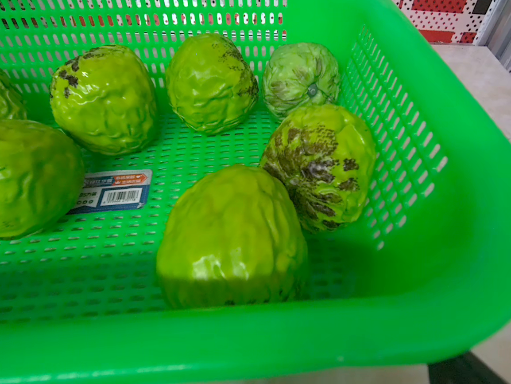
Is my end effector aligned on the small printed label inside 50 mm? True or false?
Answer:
false
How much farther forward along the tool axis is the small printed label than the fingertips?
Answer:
125 mm
